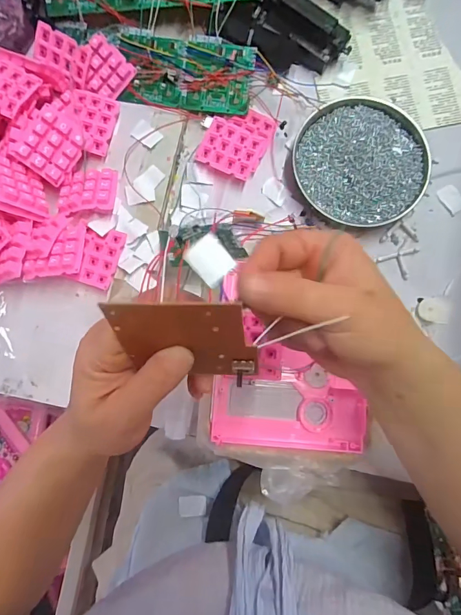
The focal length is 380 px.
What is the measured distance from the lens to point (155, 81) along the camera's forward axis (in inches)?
15.82

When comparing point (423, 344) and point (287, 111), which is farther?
point (287, 111)

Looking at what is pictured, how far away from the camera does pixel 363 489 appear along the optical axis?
0.412 metres

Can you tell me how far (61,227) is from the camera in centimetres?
36.1

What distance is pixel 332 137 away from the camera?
39.5 cm

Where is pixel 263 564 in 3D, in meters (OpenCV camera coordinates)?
(0.025, 0.195, 0.288)

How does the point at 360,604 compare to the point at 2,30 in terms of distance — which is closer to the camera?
the point at 360,604

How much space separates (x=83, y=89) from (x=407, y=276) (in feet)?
1.278

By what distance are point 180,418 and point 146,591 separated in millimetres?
137

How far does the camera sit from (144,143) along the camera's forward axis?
39.9cm

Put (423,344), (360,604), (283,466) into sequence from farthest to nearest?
1. (283,466)
2. (360,604)
3. (423,344)

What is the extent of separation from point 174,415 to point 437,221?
1.102 ft

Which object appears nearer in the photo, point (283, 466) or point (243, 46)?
point (283, 466)

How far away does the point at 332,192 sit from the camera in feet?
1.296

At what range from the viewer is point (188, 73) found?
15.67 inches

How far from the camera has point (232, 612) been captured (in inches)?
9.21

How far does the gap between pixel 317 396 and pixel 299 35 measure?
0.378 meters

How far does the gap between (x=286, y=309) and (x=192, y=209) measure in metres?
0.236

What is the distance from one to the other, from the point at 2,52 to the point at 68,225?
6.84 inches

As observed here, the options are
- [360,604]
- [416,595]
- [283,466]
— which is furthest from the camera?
[416,595]

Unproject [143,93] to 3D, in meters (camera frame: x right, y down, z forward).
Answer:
(-0.093, -0.229, 0.405)

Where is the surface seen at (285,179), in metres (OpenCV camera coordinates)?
(0.058, -0.137, 0.404)

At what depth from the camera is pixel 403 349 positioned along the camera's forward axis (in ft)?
0.697
